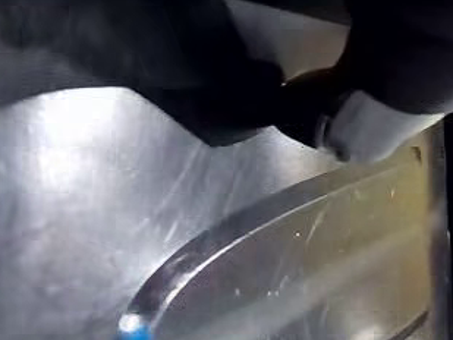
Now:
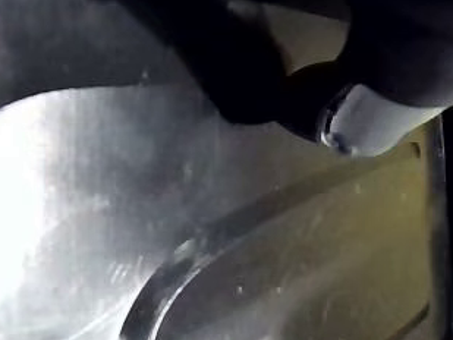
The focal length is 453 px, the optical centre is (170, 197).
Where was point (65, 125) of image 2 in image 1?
moved
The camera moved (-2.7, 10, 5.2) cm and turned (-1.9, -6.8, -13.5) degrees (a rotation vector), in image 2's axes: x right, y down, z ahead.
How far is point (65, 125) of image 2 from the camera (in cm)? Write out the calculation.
In image 1: it moved, so can't triangulate
Depth ≈ 7.5 cm
